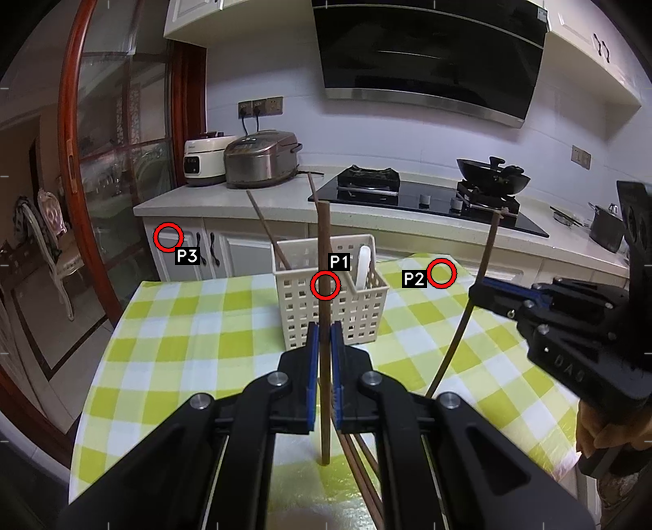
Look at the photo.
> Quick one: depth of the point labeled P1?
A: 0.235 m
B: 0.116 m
B
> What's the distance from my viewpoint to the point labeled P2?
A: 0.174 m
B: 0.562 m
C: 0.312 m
B
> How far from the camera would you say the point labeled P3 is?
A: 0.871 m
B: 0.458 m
A
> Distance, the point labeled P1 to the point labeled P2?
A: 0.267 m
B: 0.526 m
B
